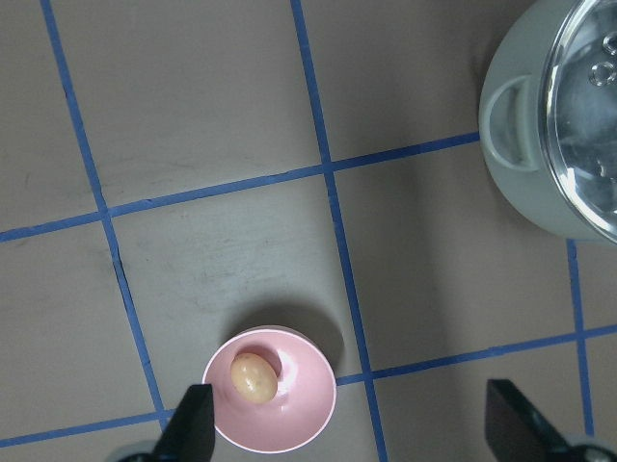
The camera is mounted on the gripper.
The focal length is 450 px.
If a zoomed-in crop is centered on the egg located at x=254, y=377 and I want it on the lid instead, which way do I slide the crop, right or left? Right.
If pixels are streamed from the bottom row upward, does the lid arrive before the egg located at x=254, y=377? No.
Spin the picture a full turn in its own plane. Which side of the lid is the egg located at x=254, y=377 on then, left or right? Left.
